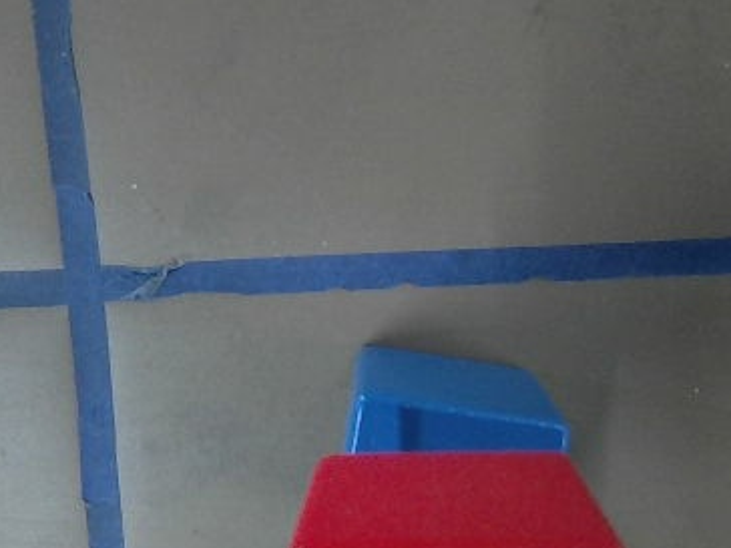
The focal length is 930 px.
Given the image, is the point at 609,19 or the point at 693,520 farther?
the point at 693,520

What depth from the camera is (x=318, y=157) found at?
0.247 metres

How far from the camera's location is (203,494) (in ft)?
0.857

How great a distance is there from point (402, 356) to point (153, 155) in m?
0.084

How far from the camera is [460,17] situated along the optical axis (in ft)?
0.792

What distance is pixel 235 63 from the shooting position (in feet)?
0.799

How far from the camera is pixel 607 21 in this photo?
0.241 m

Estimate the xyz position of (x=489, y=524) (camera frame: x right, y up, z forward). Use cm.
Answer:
(1.9, -3.8, 14.0)

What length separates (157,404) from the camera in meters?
0.257

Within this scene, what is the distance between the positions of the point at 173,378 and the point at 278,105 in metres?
0.079

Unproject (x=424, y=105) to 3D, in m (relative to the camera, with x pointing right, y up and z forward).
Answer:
(0.015, 0.044, 0.245)

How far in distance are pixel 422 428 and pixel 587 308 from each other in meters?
0.070

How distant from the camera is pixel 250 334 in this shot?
0.254m

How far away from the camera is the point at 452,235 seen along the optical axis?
0.250m

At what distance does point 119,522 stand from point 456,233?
12.5 cm

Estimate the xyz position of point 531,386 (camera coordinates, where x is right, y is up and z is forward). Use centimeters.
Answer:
(4.2, -2.9, 23.8)

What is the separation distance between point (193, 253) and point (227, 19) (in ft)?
0.202

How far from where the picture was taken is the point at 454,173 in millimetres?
247

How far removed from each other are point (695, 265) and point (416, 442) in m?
0.097
